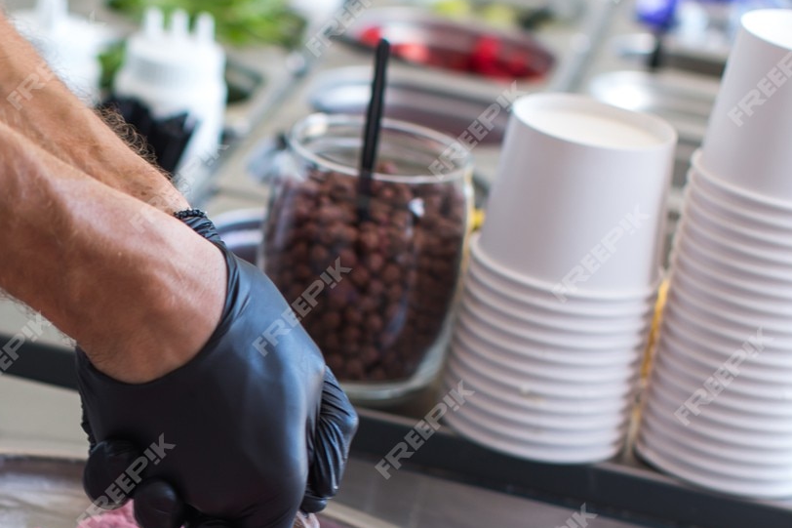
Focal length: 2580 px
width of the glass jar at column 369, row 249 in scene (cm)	9.9
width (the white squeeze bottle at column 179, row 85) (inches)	2.5
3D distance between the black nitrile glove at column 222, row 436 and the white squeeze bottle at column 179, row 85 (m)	0.451
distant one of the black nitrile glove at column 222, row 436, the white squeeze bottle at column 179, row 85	white squeeze bottle
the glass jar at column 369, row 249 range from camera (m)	1.210
